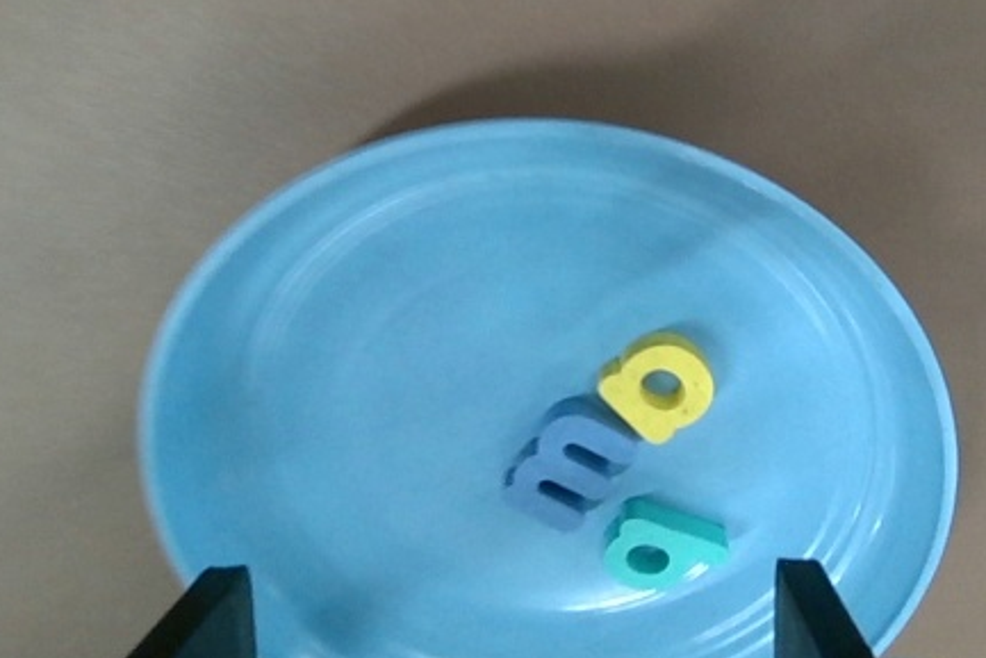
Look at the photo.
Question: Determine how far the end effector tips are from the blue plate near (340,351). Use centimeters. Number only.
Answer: 8.4

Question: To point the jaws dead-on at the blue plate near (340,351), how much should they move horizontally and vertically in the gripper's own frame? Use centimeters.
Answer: left: 4.9, then up: 3.0

